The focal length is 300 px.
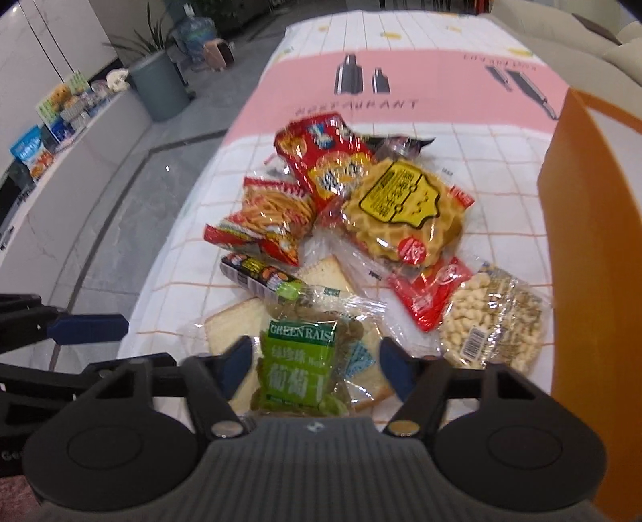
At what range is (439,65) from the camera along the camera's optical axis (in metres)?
0.39

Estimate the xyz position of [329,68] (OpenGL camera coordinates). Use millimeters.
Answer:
(17, 349, -431)

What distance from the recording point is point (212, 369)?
0.09 meters

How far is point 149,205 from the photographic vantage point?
989 mm

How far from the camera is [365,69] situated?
40.9 cm

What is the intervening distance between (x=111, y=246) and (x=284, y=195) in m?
1.02

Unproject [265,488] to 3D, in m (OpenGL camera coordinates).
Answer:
(-0.009, -0.036, -0.039)

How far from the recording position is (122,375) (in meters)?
0.07

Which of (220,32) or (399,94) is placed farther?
(220,32)

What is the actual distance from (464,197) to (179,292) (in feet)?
0.83

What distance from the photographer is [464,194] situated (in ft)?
0.67

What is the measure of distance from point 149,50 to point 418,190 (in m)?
2.10

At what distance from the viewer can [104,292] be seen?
0.82 m

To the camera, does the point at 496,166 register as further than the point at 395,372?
Yes

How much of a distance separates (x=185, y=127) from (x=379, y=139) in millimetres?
1363

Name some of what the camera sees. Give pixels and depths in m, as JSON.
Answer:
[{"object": "green raisin packet", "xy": [297, 361], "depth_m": 0.136}, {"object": "peanut bag", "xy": [494, 325], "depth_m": 0.164}]

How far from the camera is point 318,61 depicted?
0.46 metres

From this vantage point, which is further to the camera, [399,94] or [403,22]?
[403,22]
